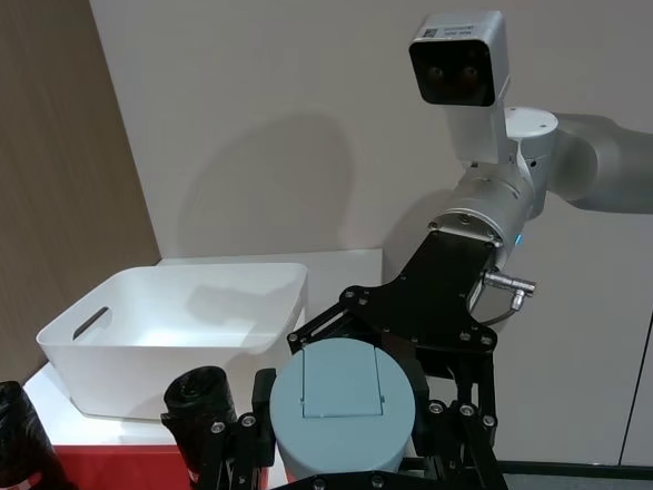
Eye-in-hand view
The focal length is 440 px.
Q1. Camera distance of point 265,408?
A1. It's roughly 16.3 centimeters from the lens.

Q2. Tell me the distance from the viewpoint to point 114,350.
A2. 46.6 centimeters, roughly.

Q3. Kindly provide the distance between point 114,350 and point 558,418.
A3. The distance is about 100.9 centimeters.

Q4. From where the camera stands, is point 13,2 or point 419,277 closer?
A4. It's point 419,277.

